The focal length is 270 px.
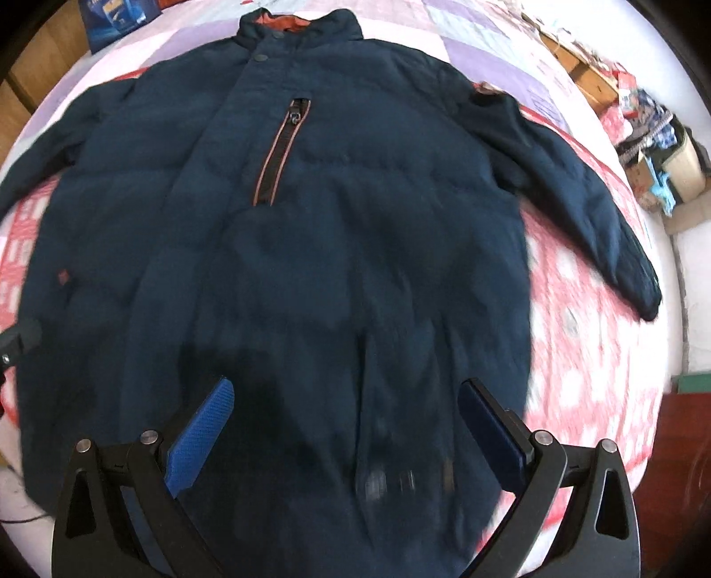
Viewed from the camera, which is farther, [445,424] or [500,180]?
[500,180]

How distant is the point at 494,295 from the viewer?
187 mm

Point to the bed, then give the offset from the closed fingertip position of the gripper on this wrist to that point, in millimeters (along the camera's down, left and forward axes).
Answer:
[577,320], offset (-13, -266, 108)

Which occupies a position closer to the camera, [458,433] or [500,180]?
[458,433]

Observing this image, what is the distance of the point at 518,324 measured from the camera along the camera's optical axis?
18.7 centimetres

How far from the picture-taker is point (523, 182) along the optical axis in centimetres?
22.1

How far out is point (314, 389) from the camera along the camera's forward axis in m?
0.167

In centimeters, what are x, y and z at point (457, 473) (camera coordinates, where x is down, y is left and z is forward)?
(12.6, -7.9, 16.1)

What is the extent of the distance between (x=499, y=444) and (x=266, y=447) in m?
0.147

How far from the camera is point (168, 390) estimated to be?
0.152 metres

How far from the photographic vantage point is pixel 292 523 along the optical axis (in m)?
0.142

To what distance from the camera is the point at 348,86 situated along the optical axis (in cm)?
23.0

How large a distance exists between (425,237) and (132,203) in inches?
10.27

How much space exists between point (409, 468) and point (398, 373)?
7.0 centimetres

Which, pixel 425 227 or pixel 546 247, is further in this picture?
pixel 546 247

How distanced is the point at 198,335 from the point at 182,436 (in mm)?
115

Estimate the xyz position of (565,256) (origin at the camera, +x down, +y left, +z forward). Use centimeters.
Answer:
(-5.4, -26.1, 25.3)

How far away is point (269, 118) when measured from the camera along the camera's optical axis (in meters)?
0.215
